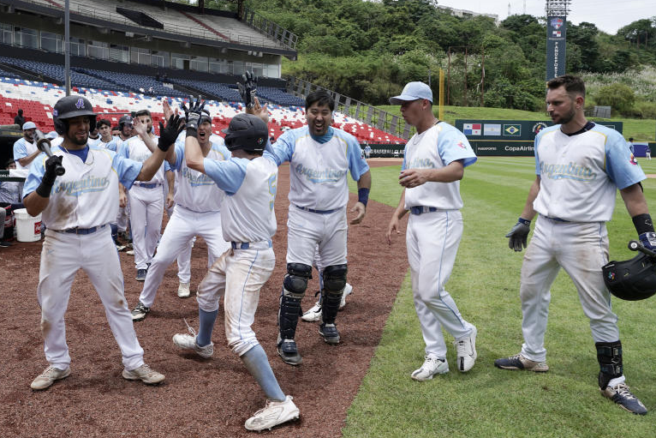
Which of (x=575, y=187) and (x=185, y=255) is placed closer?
(x=575, y=187)

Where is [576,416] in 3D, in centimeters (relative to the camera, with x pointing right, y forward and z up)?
(170, 351, -134)

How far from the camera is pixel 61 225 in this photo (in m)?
3.66

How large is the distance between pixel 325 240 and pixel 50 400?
2.58m

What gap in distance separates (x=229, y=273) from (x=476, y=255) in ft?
18.5

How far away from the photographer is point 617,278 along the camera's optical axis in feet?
11.3

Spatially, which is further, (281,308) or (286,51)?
(286,51)

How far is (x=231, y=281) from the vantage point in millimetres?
3545

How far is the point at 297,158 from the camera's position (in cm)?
470

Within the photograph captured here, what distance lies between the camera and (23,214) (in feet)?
29.9

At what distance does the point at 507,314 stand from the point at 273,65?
140 feet

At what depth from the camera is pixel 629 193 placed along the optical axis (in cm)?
356

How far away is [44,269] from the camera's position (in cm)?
368

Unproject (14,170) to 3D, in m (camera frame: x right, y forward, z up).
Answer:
(-6.34, 9.73, 0.99)

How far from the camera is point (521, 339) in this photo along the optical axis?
4875 millimetres

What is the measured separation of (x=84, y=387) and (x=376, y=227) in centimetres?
790

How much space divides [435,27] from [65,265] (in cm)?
7956

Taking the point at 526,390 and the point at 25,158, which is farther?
the point at 25,158

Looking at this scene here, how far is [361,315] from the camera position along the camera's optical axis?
18.6 feet

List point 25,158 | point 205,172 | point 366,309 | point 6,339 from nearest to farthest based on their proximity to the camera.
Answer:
point 205,172 < point 6,339 < point 366,309 < point 25,158

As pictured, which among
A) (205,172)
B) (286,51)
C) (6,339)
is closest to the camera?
(205,172)

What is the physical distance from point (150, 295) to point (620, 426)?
14.7 feet

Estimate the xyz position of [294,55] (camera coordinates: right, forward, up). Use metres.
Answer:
(-3.04, 43.50, 14.62)
